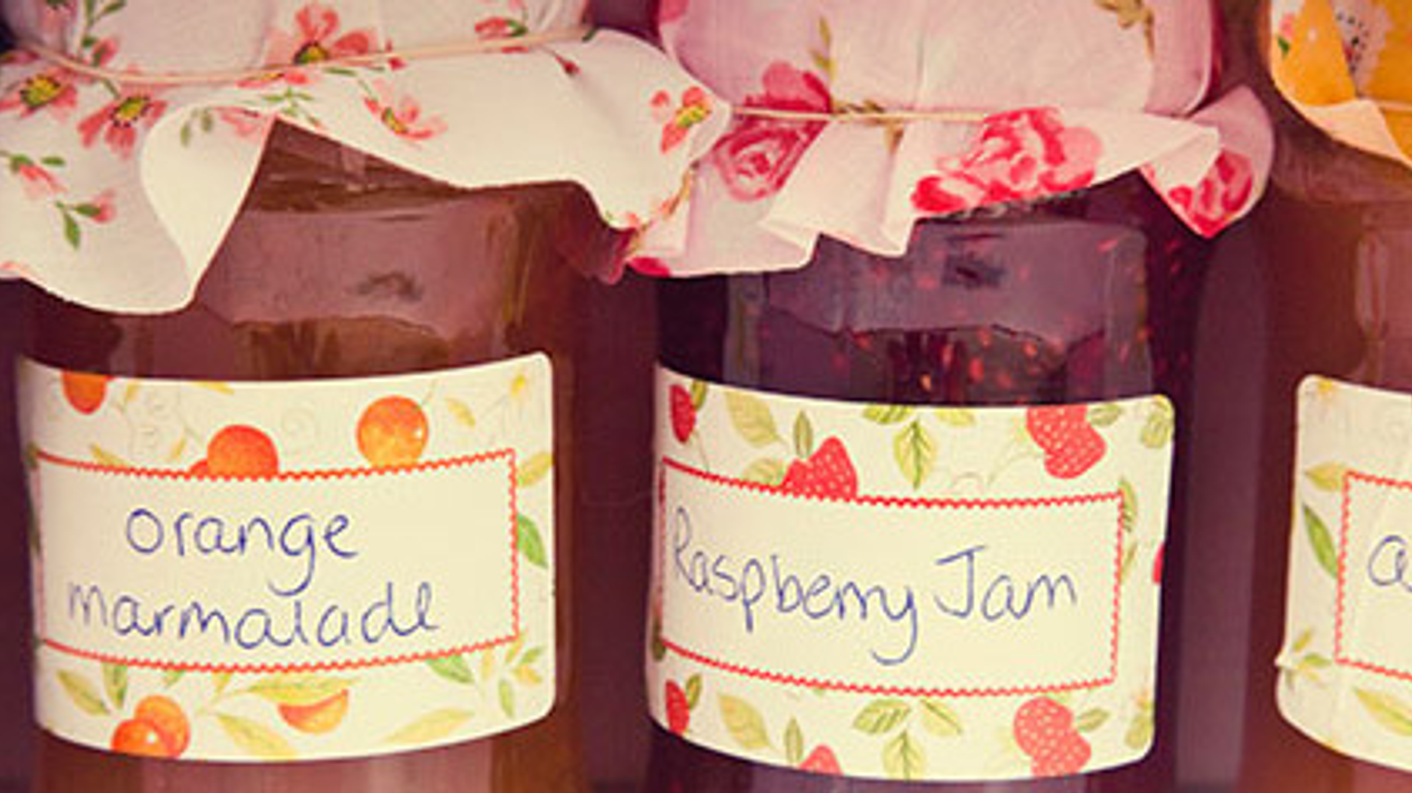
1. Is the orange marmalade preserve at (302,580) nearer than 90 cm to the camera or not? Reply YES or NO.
YES
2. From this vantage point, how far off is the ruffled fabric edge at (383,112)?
I'd say 51.6 cm.
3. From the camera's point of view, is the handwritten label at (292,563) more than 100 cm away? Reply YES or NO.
NO
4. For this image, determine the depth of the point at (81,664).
Its depth is about 54.7 cm.
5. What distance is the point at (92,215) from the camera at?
It's about 51.4 cm away.
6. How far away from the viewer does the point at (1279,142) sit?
Estimated at 55.8 cm.
